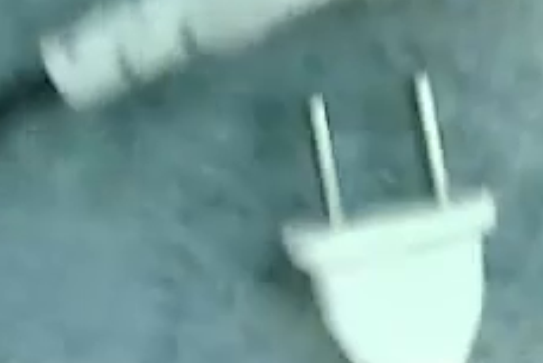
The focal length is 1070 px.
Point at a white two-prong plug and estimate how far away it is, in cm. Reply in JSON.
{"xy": [394, 274], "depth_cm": 12.9}
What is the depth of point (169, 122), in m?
0.129
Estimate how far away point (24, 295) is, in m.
0.127
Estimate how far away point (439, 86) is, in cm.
13.6
